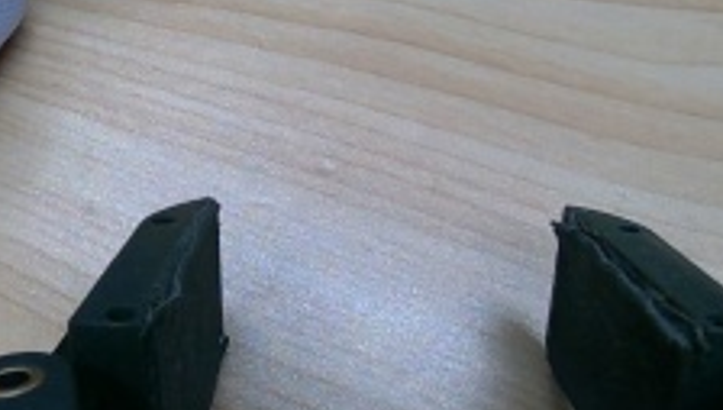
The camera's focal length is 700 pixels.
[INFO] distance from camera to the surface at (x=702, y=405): 6.7 cm.
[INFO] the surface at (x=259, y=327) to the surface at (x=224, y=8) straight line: 7.1 cm.
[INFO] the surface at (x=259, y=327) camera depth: 10.9 cm.
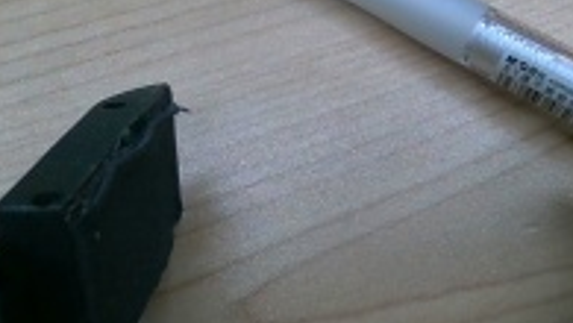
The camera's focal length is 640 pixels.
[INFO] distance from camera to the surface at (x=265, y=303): 10.5 cm.
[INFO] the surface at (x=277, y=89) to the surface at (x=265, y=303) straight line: 3.9 cm.
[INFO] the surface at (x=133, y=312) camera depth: 8.2 cm.
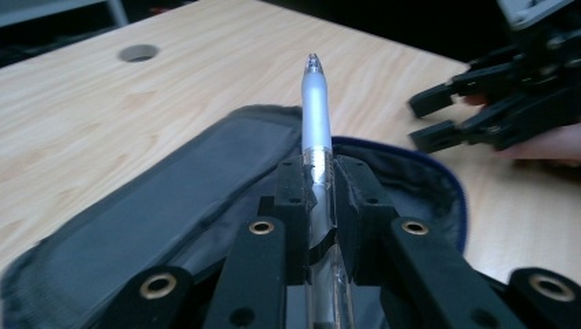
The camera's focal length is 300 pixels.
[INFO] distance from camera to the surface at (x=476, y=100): 28.2 cm.
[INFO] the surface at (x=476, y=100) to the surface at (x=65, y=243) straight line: 35.0 cm.
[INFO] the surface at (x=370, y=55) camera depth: 40.4 cm.
